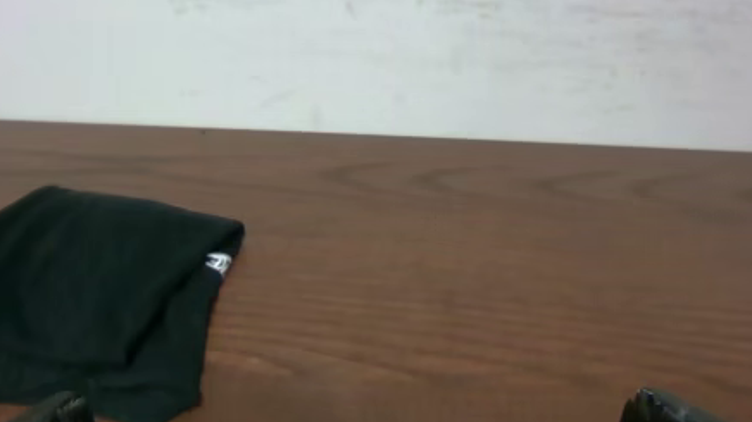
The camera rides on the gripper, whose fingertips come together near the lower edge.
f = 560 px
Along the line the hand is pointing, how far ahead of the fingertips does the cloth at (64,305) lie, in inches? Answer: About 7.8 in
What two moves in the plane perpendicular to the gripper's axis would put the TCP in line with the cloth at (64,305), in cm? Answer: Left by 17.3 cm, down by 11.4 cm
